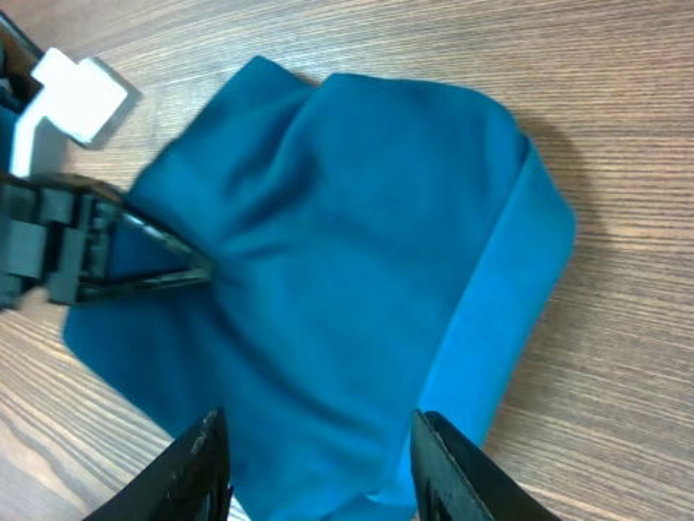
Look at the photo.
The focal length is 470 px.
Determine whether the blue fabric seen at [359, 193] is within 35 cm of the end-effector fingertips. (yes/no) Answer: Yes.
